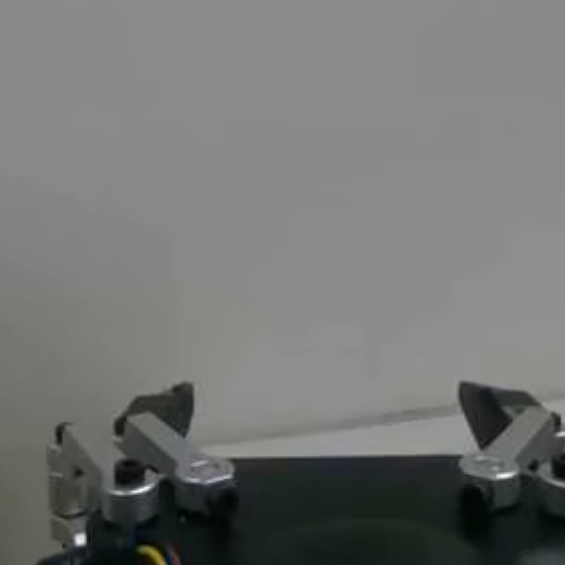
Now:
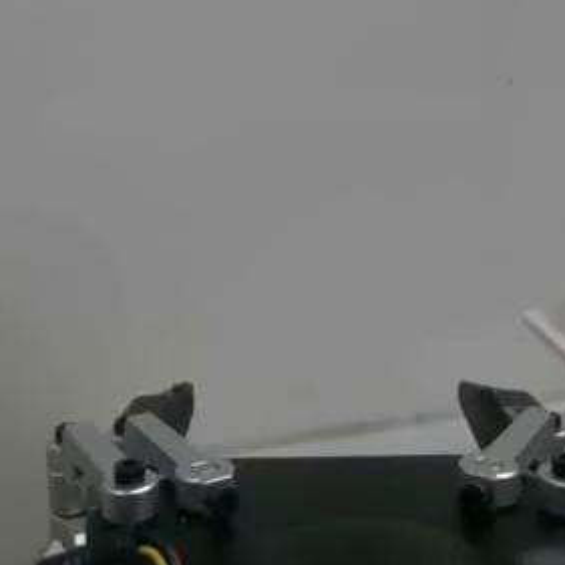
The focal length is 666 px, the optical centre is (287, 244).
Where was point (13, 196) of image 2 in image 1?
[84, 178]
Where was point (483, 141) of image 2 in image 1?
[555, 123]
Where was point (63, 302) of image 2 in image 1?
[132, 283]
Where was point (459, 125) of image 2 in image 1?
[530, 106]
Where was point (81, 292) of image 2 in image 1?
[149, 273]
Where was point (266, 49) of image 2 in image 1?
[334, 31]
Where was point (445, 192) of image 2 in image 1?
[515, 174]
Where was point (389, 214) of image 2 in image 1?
[456, 197]
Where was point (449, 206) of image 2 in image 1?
[519, 189]
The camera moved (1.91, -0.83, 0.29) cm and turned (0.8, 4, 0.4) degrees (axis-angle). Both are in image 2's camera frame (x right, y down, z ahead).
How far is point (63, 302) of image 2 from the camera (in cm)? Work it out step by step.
Match in image 1: (132, 283)
Lens distortion: small
With the camera's turn undone = (132, 283) rotated by (-0.8, -4, -0.4) degrees = (82, 294)
Disparity in x = 82 - 63 = 19 px
Pixels from centre = 82 - 287 = -205 px
Depth = (focal length * move right - pixels from centre * move ahead) / disparity = (666 * 1.91 - (-205) * 0.29) / 19 = (1272.06 - (-59.45)) / 19 = 1331.51 / 19 = 70.1 cm
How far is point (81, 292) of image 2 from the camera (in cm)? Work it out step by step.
Match in image 1: (149, 273)
Lens distortion: small
With the camera's turn undone = (149, 273) rotated by (-0.8, -4, -0.4) degrees = (100, 284)
Disparity in x = 100 - 81 = 19 px
Pixels from centre = 100 - 287 = -187 px
Depth = (focal length * move right - pixels from centre * move ahead) / disparity = (666 * 1.91 - (-187) * 0.29) / 19 = (1272.06 - (-54.23)) / 19 = 1326.29 / 19 = 69.8 cm
